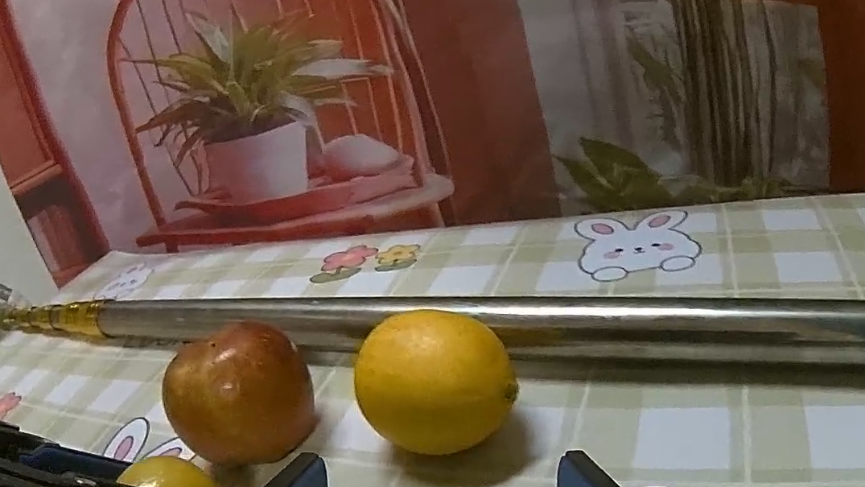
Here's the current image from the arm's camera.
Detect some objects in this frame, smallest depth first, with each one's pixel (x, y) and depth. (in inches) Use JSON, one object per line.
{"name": "yellow lemon", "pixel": [428, 382], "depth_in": 8.2}
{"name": "red apple", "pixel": [241, 394], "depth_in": 9.0}

